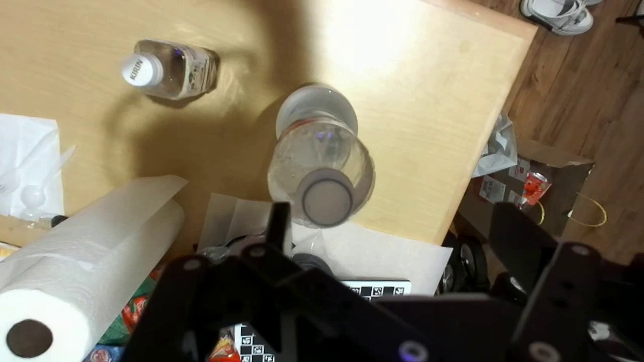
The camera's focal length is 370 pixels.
**Question:** Pick the nearer of the paper towel roll at (x=91, y=267) and the bottle at (x=322, y=156).
**Answer:** The bottle

**Question:** Is pixel (x=240, y=195) more remote from the camera than pixel (x=541, y=342)? Return a boolean.
**Answer:** True

**Question:** Range to pixel (x=468, y=272)? A rough figure will do. Spell it out.
**Answer:** One hundred forty-seven centimetres

**Question:** If you measured from the camera, would pixel (x=35, y=333) or pixel (x=301, y=73) be closer?
**Answer:** Pixel (x=35, y=333)

**Question:** distance from camera to pixel (x=135, y=232)? A rough figure will do. Spell it out.
**Answer:** Forty-one centimetres

**Question:** Depth of pixel (x=200, y=173) from the viewer? A rough figure will do. Spell it out.
**Answer:** Sixty centimetres

